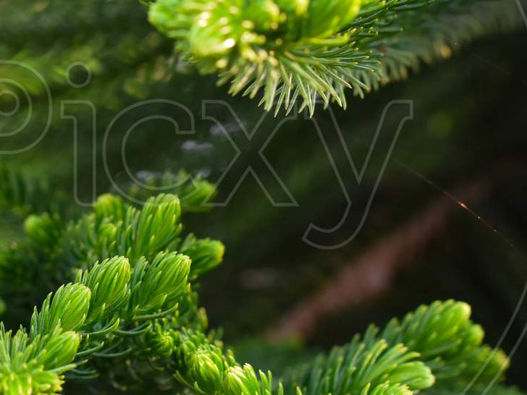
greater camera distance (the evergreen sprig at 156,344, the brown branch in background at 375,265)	The brown branch in background.
